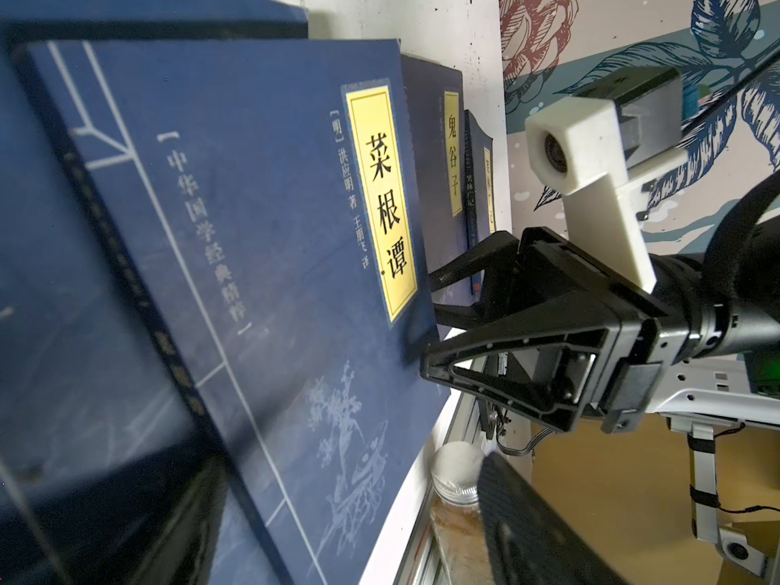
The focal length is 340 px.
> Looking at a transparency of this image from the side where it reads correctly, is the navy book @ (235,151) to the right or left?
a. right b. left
b
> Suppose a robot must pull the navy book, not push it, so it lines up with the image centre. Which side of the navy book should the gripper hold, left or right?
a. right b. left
a
